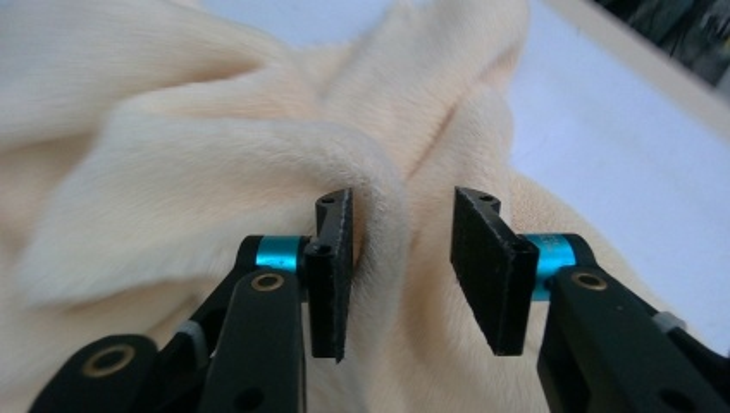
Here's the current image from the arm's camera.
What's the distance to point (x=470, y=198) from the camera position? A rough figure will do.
105 millimetres
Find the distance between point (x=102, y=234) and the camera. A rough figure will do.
132 millimetres
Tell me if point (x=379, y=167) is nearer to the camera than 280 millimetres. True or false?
true
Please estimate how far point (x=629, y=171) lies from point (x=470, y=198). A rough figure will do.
187 millimetres
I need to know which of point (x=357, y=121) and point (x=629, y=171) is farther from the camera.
point (x=629, y=171)
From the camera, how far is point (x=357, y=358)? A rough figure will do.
131 millimetres
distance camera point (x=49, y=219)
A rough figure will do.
135 millimetres
